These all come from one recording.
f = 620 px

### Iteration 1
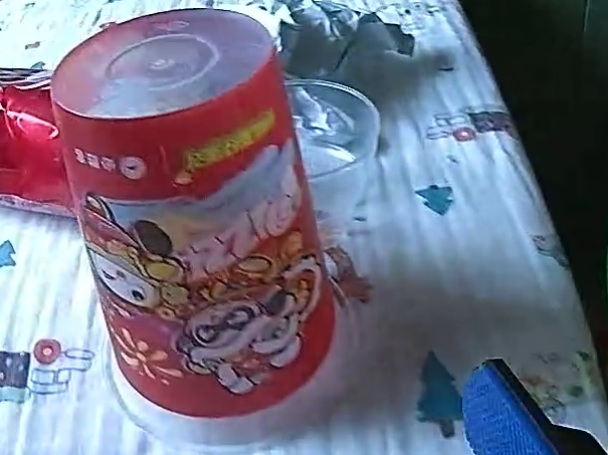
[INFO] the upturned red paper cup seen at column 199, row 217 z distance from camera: 14.2 centimetres

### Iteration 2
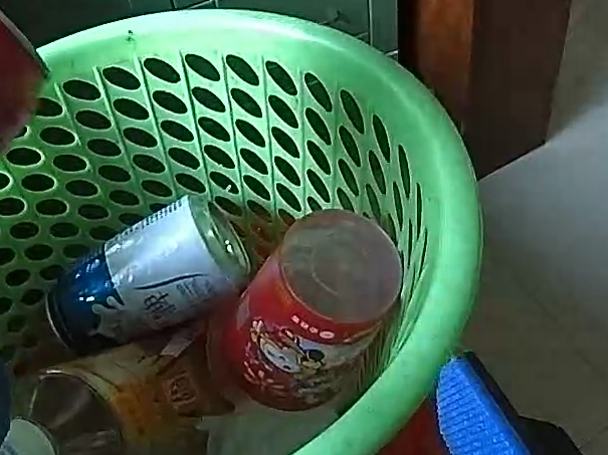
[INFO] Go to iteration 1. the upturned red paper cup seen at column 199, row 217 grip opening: 6.0 centimetres
